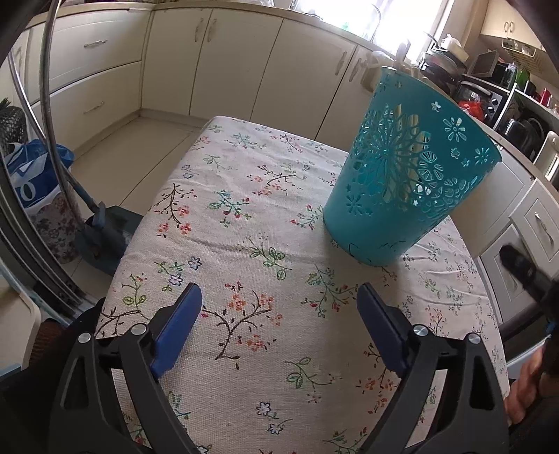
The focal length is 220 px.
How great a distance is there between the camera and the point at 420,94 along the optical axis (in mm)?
95

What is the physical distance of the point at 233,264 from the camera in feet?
0.50

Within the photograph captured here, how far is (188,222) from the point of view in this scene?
0.530 ft

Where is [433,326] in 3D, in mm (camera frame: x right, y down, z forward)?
(165, 105, 167)

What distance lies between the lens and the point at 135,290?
11.1 cm

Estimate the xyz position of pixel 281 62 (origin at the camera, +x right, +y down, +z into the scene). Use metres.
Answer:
(0.016, -0.808, 0.828)

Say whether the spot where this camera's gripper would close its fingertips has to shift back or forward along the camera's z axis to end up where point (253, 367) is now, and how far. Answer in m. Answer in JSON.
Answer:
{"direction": "back", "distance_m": 0.023}

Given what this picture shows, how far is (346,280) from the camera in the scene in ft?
0.58

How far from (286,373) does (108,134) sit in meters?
1.36

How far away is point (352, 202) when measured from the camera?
0.581ft

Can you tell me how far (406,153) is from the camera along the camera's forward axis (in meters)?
0.12

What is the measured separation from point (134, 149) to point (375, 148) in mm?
1126

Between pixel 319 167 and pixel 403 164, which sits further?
pixel 319 167

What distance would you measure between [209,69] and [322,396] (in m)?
1.28

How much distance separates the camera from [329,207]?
0.21 meters

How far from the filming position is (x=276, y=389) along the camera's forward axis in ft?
0.33

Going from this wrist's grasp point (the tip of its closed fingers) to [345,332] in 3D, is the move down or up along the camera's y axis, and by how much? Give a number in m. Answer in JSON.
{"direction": "down", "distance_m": 0.044}

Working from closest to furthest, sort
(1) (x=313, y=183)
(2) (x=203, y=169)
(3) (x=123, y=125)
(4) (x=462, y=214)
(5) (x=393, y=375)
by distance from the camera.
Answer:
(5) (x=393, y=375) → (2) (x=203, y=169) → (1) (x=313, y=183) → (4) (x=462, y=214) → (3) (x=123, y=125)

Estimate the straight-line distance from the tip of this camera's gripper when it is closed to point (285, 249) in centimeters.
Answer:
5.0

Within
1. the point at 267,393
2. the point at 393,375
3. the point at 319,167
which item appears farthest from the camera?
the point at 319,167

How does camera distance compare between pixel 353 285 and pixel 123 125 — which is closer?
pixel 353 285

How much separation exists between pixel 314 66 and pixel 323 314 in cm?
109.3

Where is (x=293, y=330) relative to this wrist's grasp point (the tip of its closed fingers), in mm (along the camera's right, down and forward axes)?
(10, 34, 2)

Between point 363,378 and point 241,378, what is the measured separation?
87 mm

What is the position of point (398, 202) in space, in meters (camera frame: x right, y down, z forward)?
(0.090, -0.019, 0.143)

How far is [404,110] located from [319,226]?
0.14m

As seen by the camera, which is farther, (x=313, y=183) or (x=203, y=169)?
(x=313, y=183)
